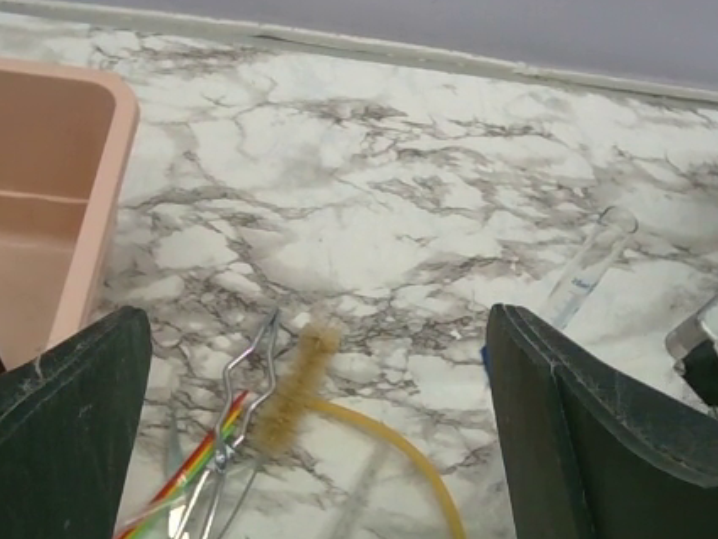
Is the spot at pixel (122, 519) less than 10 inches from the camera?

No.

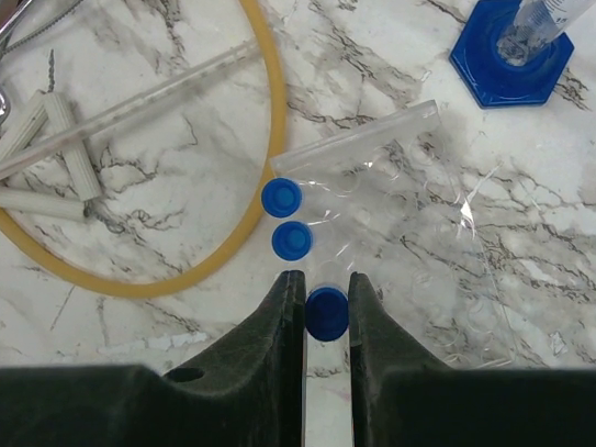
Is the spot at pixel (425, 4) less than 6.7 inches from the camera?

No.

